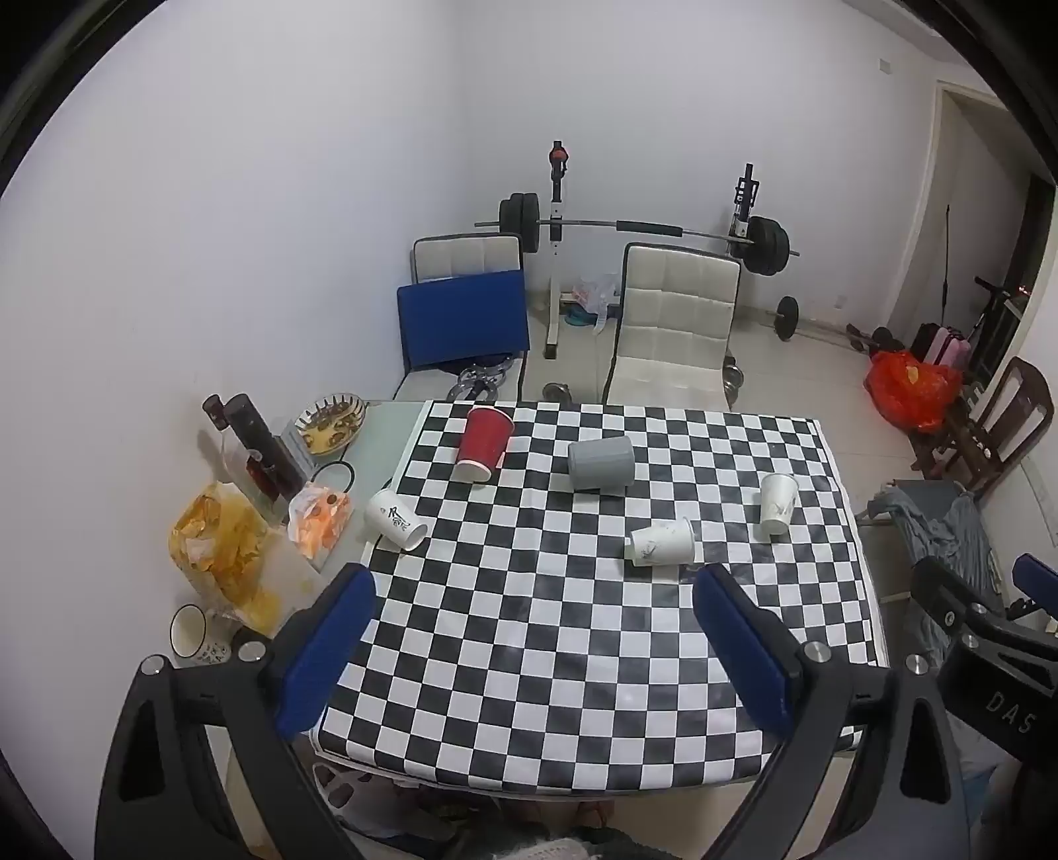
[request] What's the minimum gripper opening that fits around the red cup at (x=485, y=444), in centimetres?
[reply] 8.0 cm
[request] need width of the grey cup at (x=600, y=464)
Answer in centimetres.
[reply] 10.8 cm
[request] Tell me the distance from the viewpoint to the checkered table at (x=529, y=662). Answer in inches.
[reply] 20.1 in
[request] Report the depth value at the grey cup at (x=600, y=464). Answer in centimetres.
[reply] 64.8 cm
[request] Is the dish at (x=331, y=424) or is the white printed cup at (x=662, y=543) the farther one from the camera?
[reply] the dish
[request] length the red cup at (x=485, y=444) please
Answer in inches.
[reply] 5.4 in
